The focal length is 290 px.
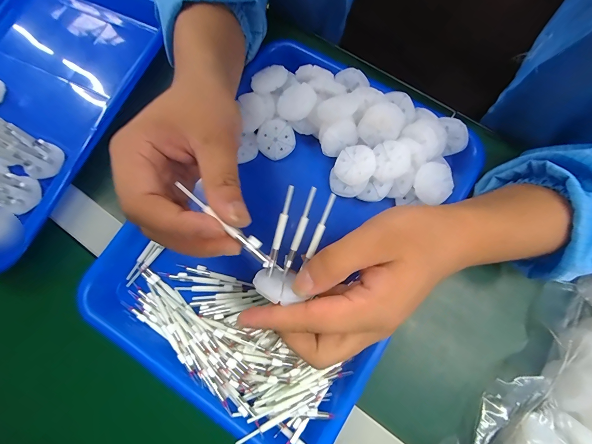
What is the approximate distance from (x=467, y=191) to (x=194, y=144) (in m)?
0.238

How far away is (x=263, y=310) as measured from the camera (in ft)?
0.613

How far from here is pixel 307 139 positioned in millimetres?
298

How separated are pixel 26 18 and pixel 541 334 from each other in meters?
0.671

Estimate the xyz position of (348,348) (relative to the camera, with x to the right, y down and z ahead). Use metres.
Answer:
(0.034, 0.081, 0.190)

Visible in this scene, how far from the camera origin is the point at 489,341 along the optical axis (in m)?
0.261

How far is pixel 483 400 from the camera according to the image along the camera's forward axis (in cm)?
24.8

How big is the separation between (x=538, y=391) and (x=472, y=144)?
0.693 ft

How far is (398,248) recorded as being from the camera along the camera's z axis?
175 mm

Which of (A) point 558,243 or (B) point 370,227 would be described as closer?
(B) point 370,227

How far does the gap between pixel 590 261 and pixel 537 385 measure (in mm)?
110

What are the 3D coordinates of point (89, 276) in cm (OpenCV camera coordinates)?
(-18.2, 4.8, 25.8)

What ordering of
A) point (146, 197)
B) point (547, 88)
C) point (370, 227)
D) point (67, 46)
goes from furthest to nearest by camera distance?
point (67, 46), point (547, 88), point (370, 227), point (146, 197)

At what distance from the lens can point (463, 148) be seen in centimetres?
27.5

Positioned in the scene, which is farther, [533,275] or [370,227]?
[533,275]

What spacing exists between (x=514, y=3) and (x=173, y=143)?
0.847 ft

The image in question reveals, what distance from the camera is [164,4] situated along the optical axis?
0.242 metres

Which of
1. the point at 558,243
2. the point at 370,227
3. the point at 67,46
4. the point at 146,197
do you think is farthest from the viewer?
the point at 67,46

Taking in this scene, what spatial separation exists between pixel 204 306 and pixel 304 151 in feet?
0.585

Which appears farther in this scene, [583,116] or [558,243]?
[583,116]

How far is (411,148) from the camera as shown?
262 mm

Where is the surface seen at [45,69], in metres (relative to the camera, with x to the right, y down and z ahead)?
(-0.290, -0.176, 0.340)

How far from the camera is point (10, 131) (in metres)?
0.300
